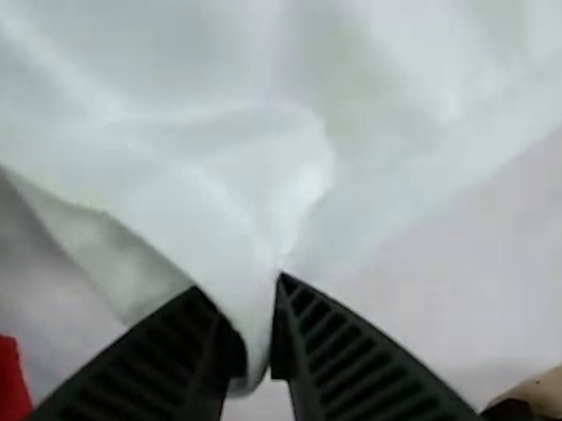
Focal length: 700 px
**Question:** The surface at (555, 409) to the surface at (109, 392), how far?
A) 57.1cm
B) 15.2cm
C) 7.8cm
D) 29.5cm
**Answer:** B

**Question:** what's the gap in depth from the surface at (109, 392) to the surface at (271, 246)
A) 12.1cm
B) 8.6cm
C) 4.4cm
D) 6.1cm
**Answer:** C

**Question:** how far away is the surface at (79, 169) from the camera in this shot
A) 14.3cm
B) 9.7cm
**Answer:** A

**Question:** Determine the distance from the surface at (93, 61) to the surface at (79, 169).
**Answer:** 2.2cm

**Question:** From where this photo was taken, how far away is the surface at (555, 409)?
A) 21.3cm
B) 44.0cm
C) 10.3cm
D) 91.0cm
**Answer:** A

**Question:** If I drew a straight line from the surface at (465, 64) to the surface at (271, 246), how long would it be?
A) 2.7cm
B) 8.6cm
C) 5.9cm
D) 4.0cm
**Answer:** C

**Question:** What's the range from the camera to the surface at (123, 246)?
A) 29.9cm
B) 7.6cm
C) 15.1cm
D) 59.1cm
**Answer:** C

